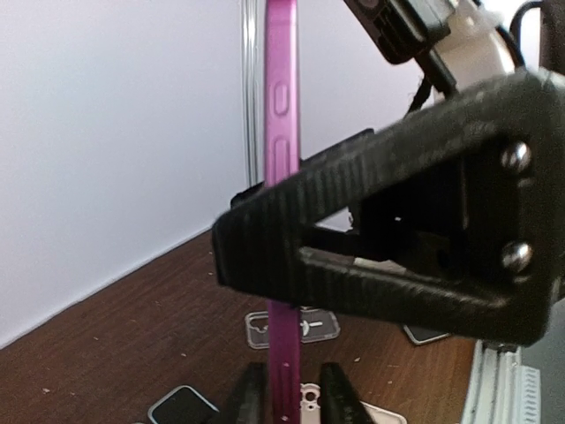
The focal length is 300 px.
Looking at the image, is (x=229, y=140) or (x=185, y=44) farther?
(x=229, y=140)

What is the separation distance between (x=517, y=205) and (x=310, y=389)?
396 mm

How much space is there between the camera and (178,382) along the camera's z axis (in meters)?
0.373

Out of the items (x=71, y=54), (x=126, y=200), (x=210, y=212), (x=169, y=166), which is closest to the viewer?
(x=71, y=54)

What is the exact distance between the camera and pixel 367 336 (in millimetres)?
462

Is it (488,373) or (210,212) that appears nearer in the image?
(488,373)

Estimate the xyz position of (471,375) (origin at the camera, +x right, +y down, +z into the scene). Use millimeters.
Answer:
(282, 241, 361)

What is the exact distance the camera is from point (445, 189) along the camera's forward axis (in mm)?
72

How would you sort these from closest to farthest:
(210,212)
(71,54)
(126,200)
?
(71,54) < (126,200) < (210,212)

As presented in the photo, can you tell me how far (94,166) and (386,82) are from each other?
685mm

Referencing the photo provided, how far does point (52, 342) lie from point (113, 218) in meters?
0.301

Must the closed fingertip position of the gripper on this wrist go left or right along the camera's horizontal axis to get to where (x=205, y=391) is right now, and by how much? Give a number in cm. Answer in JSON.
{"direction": "left", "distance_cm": 12.2}

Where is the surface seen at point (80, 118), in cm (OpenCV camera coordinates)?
(-42.2, -20.5, 47.2)

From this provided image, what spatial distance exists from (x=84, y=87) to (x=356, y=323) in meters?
0.695

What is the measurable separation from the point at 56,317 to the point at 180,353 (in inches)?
12.06

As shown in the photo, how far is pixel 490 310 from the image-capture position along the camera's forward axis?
0.187 feet

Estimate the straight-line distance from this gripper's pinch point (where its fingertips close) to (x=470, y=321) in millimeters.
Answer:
61

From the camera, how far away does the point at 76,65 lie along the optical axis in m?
0.429

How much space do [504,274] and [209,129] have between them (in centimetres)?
81.5

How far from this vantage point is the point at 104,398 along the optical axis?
1.064 ft

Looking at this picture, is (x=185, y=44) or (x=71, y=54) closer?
(x=71, y=54)

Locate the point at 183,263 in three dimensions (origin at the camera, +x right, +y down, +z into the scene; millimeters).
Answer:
(-251, 100, 660)

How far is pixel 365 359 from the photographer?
16.40 inches

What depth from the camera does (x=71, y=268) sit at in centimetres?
51.3

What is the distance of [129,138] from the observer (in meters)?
0.582

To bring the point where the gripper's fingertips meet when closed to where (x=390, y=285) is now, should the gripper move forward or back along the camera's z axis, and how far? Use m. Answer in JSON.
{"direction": "back", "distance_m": 0.033}

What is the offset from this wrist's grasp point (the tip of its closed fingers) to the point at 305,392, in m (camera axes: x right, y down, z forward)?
(0.020, 0.186, 0.273)
